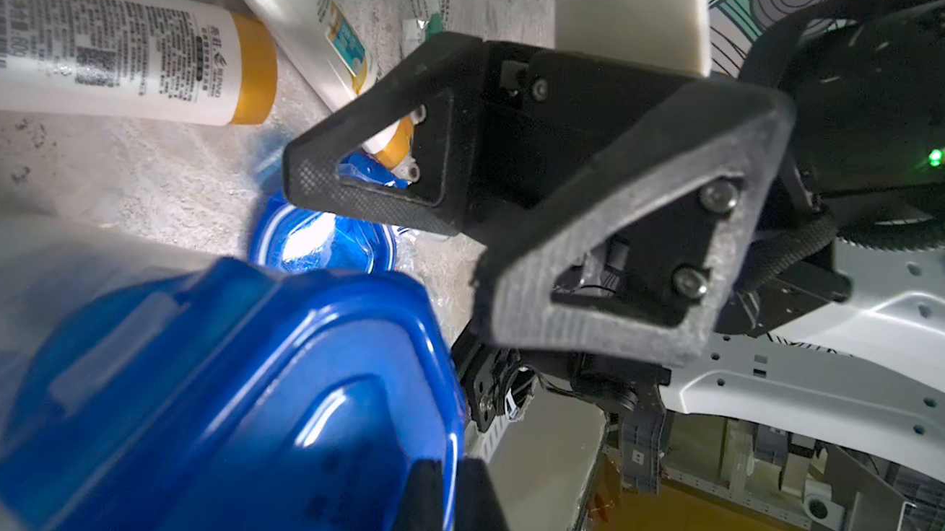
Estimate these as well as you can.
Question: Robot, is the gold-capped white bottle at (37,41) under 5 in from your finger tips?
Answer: no

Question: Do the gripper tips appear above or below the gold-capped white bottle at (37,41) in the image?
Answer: below

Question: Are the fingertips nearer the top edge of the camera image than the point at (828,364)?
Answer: no

